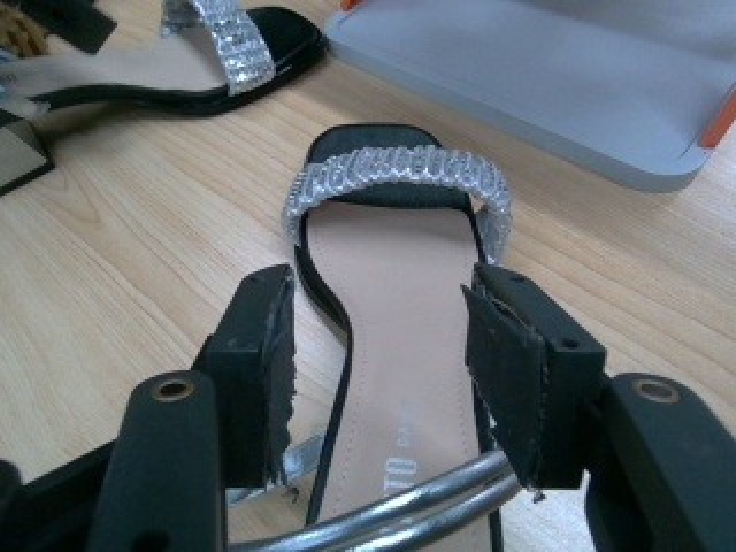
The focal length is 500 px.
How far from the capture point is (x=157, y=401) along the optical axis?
2.53 inches

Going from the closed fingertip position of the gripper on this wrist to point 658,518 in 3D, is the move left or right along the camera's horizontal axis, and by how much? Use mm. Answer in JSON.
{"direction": "right", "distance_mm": 29}

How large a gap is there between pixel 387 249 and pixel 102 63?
225 millimetres

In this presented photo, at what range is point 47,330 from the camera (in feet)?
0.759

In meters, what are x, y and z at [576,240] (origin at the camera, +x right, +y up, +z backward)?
(0.097, 0.017, -0.239)

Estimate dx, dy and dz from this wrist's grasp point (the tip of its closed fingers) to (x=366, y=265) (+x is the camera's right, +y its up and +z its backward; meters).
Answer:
(-0.003, 0.011, -0.108)

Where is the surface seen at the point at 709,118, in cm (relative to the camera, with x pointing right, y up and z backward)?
(17.3, 8.0, -26.3)

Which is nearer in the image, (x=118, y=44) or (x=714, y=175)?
(x=714, y=175)

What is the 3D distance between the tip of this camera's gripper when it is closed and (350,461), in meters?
0.068

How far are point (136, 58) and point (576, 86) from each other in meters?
0.270

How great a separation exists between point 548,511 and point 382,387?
7.2 cm

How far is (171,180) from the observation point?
28.0cm

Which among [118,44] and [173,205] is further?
[118,44]

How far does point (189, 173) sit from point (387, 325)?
159 millimetres

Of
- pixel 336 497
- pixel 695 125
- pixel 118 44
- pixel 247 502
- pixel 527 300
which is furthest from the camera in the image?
pixel 118 44

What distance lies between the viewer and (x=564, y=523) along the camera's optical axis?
176mm

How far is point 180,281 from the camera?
242 millimetres

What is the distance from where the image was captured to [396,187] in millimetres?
240

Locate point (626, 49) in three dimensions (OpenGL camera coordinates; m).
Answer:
(0.151, 0.133, -0.300)

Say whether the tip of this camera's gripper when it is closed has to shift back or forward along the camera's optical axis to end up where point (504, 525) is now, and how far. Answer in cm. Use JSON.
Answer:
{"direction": "forward", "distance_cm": 6.3}

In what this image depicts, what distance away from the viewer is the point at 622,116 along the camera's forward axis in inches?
10.61

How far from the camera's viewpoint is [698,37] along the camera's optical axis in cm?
30.0

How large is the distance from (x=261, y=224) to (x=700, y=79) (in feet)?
0.820

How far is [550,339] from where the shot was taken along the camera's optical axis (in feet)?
0.250

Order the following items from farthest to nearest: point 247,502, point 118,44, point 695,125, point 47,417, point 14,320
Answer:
point 118,44 > point 695,125 > point 14,320 > point 47,417 > point 247,502

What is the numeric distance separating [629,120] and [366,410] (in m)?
0.209

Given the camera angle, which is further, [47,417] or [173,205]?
[173,205]
